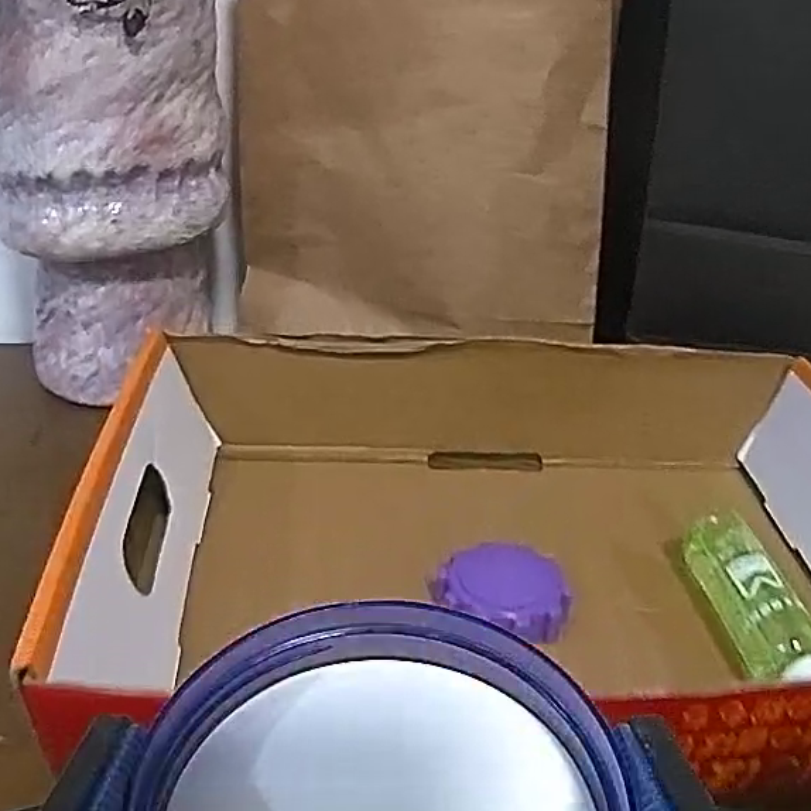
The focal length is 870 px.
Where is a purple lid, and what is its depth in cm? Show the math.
Pixel: (503, 588)
Edges: (446, 558), (572, 612)
Size in the image = sqrt((572 - 446)^2 + (612 - 558)^2) = 137 px
Physical size ≈ 5.4 cm
Distance = focal length * physical size / size in the image = 870 * 5.4 / 137 = 34.3 cm
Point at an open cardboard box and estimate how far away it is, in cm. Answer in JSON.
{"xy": [101, 567], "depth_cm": 27.3}
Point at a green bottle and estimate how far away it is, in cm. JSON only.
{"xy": [750, 595], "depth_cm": 31.6}
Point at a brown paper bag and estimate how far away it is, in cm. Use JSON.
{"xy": [418, 129], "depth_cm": 42.9}
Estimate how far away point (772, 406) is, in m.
0.423
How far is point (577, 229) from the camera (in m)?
0.448
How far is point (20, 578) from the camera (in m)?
0.350
